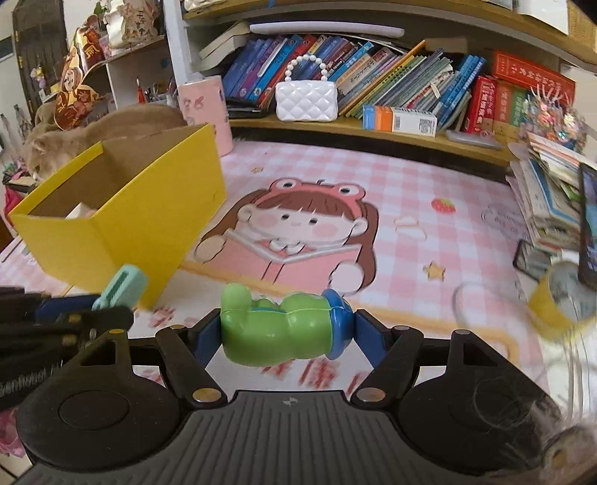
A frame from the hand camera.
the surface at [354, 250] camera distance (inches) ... 12
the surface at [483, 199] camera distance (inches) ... 14
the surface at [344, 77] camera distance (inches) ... 19
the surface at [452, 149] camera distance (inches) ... 17
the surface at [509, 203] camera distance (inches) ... 14
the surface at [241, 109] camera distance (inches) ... 23
